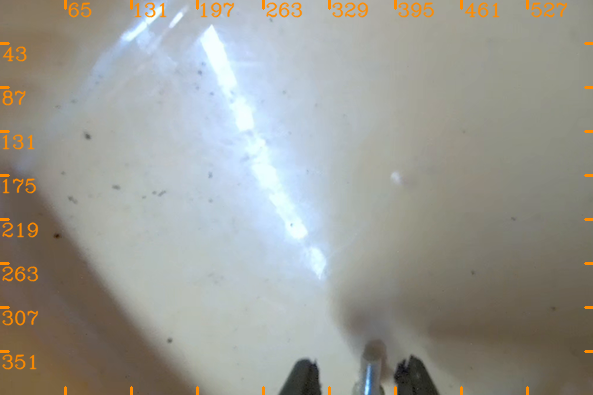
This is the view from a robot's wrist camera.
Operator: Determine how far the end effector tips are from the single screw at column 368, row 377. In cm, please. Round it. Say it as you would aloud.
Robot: Two centimetres.
